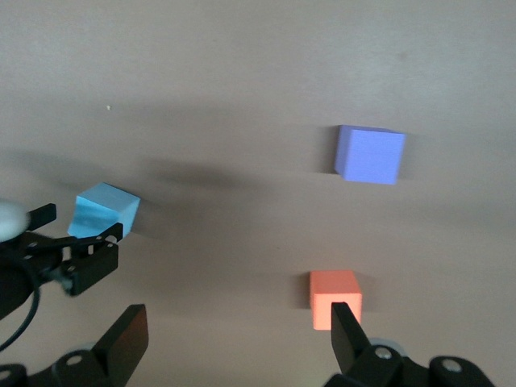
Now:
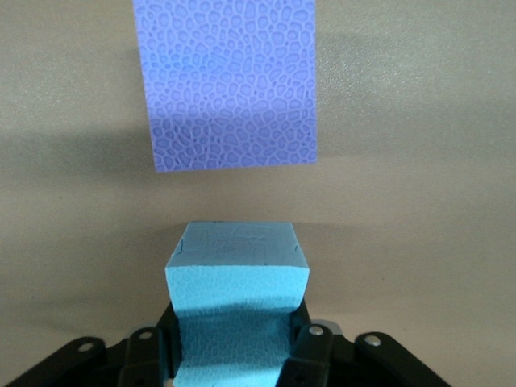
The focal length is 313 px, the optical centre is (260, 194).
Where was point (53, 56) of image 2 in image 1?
[297, 125]
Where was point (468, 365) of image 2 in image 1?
[437, 276]
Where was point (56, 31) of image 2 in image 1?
[301, 117]
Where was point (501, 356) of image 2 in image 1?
[453, 274]
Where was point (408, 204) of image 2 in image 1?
[423, 201]
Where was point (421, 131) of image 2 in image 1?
[434, 172]
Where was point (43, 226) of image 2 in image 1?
[272, 189]
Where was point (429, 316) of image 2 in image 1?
[424, 251]
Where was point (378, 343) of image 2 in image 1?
on the gripper
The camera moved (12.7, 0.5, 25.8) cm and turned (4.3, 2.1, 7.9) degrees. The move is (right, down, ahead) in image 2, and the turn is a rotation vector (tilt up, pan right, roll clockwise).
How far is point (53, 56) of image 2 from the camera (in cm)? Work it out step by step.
In image 1: (297, 125)
Lens distortion: small
Corrected for the turn = (297, 125) rotated by (-4.3, -2.1, -7.9) degrees = (277, 146)
Parallax in x = 277 − 53 = 224 px
Pixels from centre = 277 − 260 = 17 px
Depth = (focal length × move right − pixels from centre × move ahead) ÷ parallax = (313 × 12.7 − 17 × 25.8) ÷ 224 = (3975.1 − 438.6) ÷ 224 = 3536.5 ÷ 224 = 15.8 cm
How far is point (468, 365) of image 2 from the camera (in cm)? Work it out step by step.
In image 1: (437, 276)
Lens distortion: small
Corrected for the turn = (437, 276) rotated by (-4.3, -2.1, -7.9) degrees = (437, 275)
Parallax in y = 275 − 365 = -90 px
Pixels from centre = 275 − 194 = 81 px
Depth = (focal length × move down − pixels from centre × move ahead) ÷ parallax = (313 × 0.5 − 81 × 25.8) ÷ (-90) = (156.5 − 2089.8) ÷ (-90) = -1933.3 ÷ (-90) = 21.5 cm
